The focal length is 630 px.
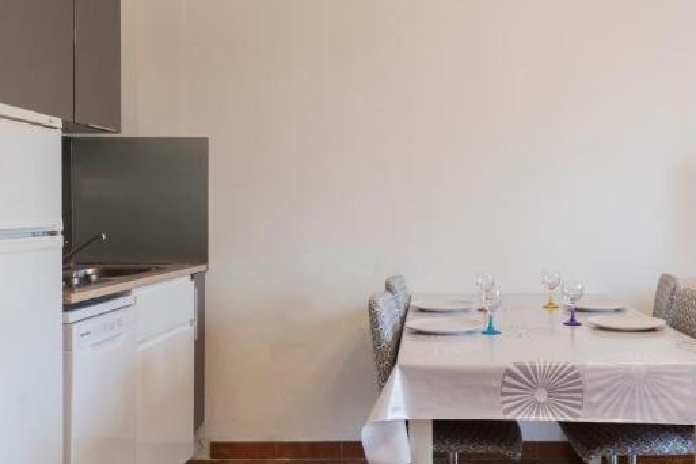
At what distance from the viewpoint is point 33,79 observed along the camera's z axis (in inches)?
95.5

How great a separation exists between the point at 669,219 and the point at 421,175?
4.10ft

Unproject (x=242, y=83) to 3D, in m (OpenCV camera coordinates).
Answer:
(-0.50, -0.74, 3.17)

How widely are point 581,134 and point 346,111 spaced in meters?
1.17

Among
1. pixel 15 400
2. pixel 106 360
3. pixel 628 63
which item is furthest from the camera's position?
pixel 628 63

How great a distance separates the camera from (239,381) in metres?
3.23

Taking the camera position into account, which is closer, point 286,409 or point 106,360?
point 106,360

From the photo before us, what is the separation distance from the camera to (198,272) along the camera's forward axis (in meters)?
3.10

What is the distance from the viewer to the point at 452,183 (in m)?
3.05

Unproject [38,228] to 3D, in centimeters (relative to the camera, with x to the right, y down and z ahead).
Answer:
(-89, -2, 197)

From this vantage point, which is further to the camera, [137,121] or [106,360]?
[137,121]

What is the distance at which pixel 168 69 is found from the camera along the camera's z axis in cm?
322

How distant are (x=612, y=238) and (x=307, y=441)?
1817mm

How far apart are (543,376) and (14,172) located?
1.54 meters

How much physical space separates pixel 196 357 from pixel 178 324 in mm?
294

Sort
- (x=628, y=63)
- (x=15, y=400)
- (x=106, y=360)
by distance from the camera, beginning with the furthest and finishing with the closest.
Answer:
(x=628, y=63) > (x=106, y=360) > (x=15, y=400)

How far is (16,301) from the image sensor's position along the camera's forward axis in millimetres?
1860

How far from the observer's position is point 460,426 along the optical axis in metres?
2.05

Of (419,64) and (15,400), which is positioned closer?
(15,400)

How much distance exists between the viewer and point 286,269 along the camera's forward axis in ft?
10.4

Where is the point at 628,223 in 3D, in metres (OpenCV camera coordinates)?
(1.40, -0.04, 2.95)

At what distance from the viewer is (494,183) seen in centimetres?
303

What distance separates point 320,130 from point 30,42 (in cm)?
126
